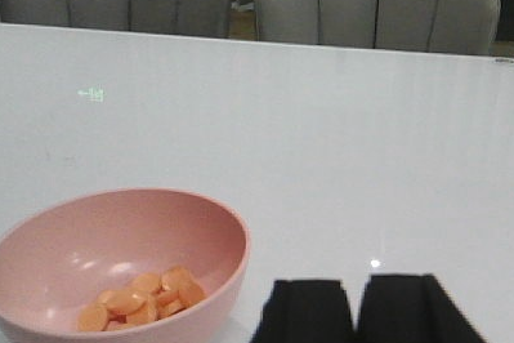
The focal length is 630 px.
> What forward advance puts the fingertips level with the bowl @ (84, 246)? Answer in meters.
0.228 m
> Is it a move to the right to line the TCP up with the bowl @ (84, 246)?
no
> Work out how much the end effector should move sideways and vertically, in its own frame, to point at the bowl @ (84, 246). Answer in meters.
left by 0.153 m, down by 0.111 m
